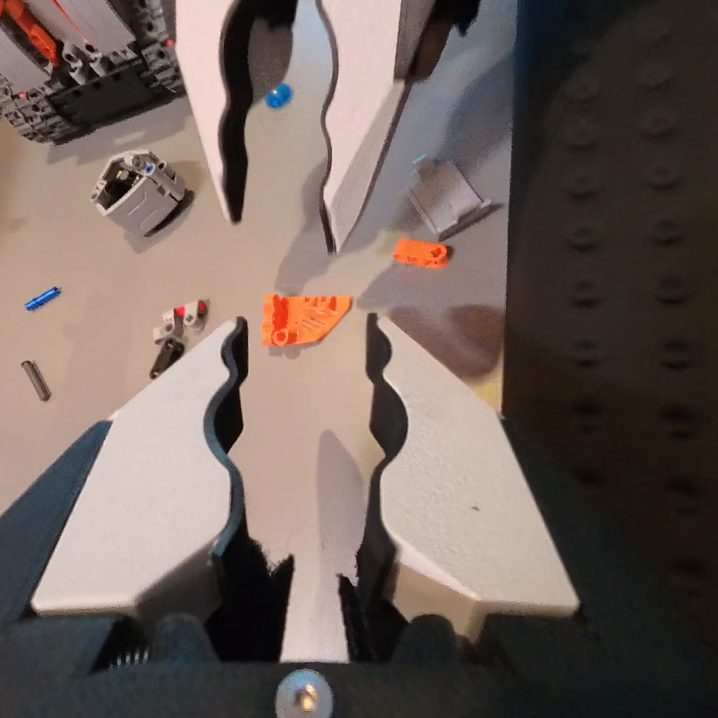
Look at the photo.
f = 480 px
The grey-and-red connector at column 184, row 317 and pixel column 250, row 482 sit about 91 mm from each other.
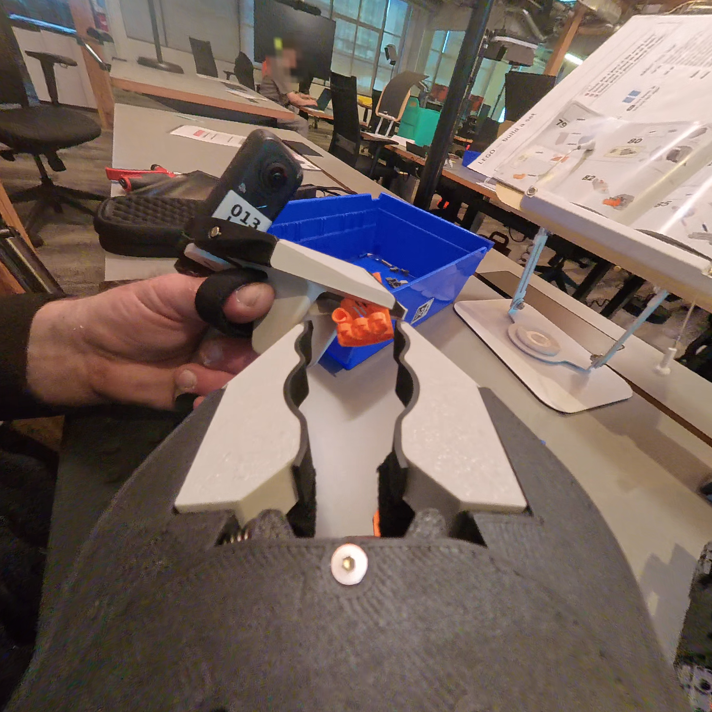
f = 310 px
Pixel column 409, row 451 and the blue bin at column 441, row 241 sit about 469 mm from each other.
